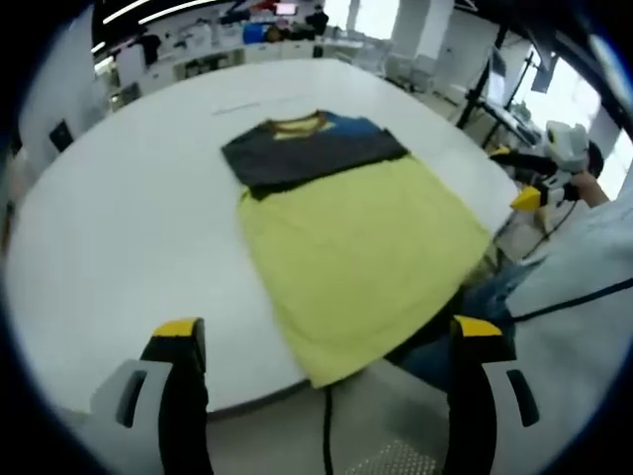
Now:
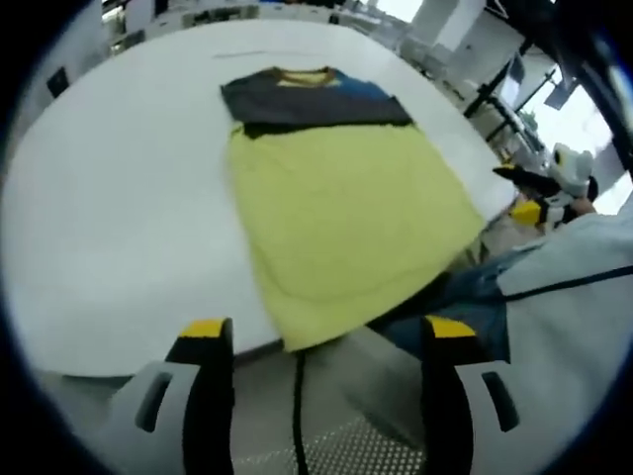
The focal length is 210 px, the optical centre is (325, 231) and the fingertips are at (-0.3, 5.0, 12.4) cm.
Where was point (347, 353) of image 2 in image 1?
[370, 386]
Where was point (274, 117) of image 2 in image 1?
[276, 175]
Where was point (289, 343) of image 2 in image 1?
[315, 381]
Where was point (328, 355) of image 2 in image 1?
[353, 391]
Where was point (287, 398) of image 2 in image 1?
[317, 431]
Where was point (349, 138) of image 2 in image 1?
[349, 182]
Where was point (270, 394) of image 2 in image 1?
[302, 430]
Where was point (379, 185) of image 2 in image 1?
[383, 226]
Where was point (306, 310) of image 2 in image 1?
[328, 351]
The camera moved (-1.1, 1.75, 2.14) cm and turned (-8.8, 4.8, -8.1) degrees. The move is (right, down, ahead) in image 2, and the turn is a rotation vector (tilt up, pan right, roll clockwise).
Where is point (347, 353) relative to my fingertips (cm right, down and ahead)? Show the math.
Same point in image 1: (370, 386)
Lens distortion: too large to triangulate
Depth by eye ≈ 15.2 cm
Right of the camera ≈ 1.8 cm
Down from the camera ≈ 10.2 cm
Offset = (right, down, depth) - fingertips = (1.8, 10.2, 15.2) - (-0.3, 5.0, 12.4) = (2.1, 5.2, 2.8) cm
Between the fingers? no
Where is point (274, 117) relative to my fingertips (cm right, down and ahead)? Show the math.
Same point in image 1: (276, 175)
Lens distortion: too large to triangulate
Depth by eye ≈ 24.5 cm
Right of the camera ≈ -6.9 cm
Down from the camera ≈ -15.1 cm
Offset = (right, down, depth) - fingertips = (-6.9, -15.1, 24.5) - (-0.3, 5.0, 12.4) = (-6.6, -20.1, 12.1) cm
Between the fingers? no
